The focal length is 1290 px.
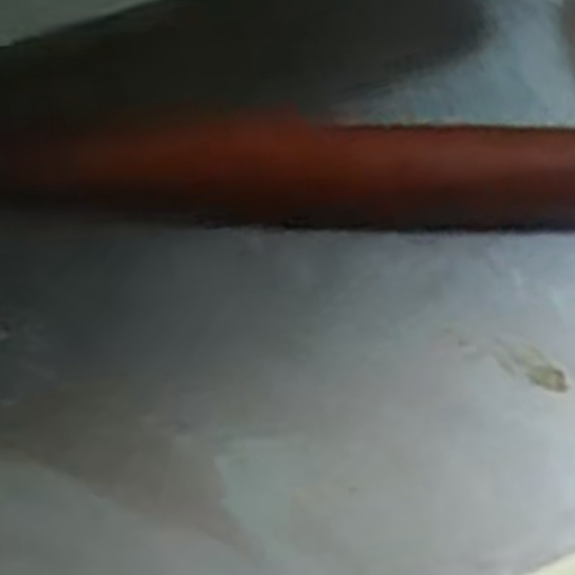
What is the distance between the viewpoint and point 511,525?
0.40m

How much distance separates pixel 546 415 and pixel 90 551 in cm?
15.1

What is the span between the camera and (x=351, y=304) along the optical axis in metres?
0.45

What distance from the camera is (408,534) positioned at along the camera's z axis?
40.1 cm

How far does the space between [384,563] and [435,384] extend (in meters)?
0.06

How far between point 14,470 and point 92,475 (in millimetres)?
26

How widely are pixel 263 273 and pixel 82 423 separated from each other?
0.08 meters

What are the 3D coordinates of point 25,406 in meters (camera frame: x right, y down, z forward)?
(-0.087, 0.040, 0.438)

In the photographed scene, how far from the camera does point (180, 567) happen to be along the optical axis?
0.40 meters

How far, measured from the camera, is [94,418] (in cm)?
43.2

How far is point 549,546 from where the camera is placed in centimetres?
39.1

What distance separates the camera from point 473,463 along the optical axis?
1.348 feet

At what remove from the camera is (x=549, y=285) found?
445mm

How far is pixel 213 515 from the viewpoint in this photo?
1.349 ft

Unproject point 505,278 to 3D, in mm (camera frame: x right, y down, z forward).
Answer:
(77, -3, 448)

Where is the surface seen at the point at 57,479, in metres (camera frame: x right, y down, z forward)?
(-0.073, 0.062, 0.423)
